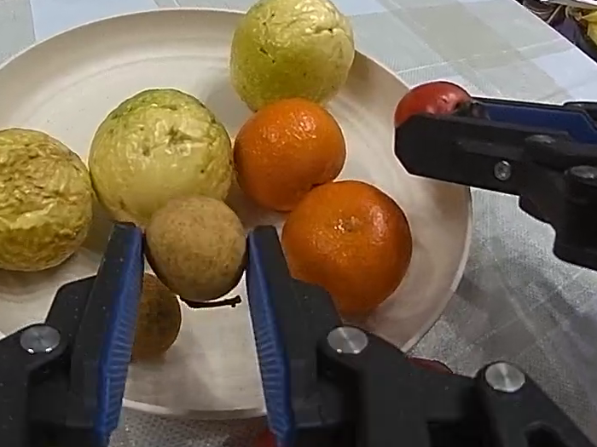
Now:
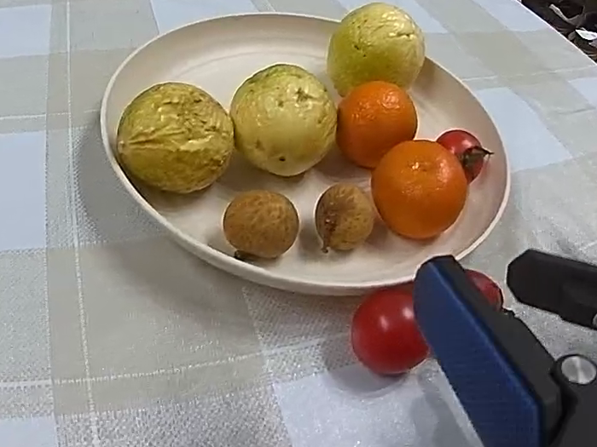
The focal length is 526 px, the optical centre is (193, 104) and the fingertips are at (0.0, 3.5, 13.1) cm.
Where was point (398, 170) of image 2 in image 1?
[317, 230]
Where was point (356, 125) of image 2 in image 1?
[258, 165]
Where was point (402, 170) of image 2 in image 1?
[322, 231]
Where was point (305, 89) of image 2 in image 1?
[181, 127]
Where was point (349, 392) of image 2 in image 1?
out of view
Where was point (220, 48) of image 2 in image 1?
[99, 58]
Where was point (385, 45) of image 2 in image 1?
[301, 45]
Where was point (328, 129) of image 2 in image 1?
[219, 176]
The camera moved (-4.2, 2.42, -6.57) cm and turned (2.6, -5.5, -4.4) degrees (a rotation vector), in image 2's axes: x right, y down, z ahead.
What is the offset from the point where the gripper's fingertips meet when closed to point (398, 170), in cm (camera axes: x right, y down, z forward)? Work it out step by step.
In image 1: (317, 230)
Lens distortion: large, but it has little effect on this depth
Corrected for the turn = (317, 230) rotated by (-2.6, 5.5, 4.4) degrees = (362, 271)
Disparity in y = 271 - 170 = 101 px
Pixels from centre = 271 - 104 = 167 px
Depth = (focal length × move down - pixels from centre × move ahead) / disparity = (526 × 2.42 - 167 × (-6.57)) / 101 = (1272.92 - (-1097.19)) / 101 = 2370.11 / 101 = 23.5 cm
Right of the camera ≈ 9.7 cm
Down from the camera ≈ 3.2 cm
Offset = (right, down, depth) - fingertips = (9.7, 3.2, 23.5) - (0.0, 3.5, 13.1) = (9.7, -0.3, 10.4) cm
Between the fingers? no
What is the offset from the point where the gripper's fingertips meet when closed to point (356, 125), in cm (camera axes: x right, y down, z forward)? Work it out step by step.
In image 1: (258, 165)
Lens distortion: small
Corrected for the turn = (258, 165) rotated by (-2.6, 5.5, 4.4) degrees = (305, 197)
Disparity in y = 197 - 125 = 72 px
Pixels from centre = 197 - 104 = 93 px
Depth = (focal length × move down - pixels from centre × move ahead) / disparity = (526 × 2.42 - 93 × (-6.57)) / 72 = (1272.92 - (-611.01)) / 72 = 1883.93 / 72 = 26.2 cm
Right of the camera ≈ 8.3 cm
Down from the camera ≈ 1.1 cm
Offset = (right, down, depth) - fingertips = (8.3, 1.1, 26.2) - (0.0, 3.5, 13.1) = (8.3, -2.4, 13.1) cm
Between the fingers? no
